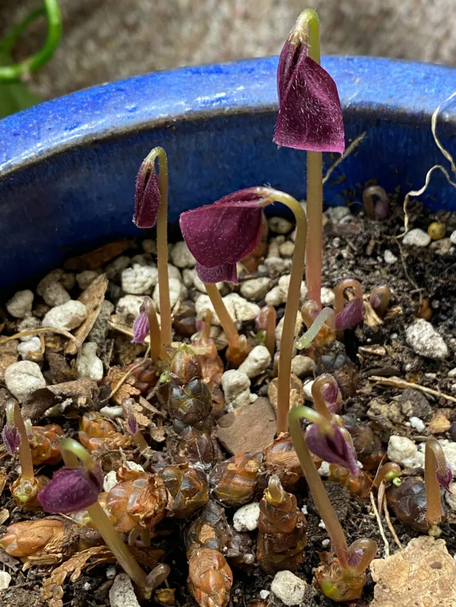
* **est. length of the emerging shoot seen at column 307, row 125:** 2 in
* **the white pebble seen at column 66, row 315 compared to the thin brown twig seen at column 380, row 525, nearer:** The thin brown twig
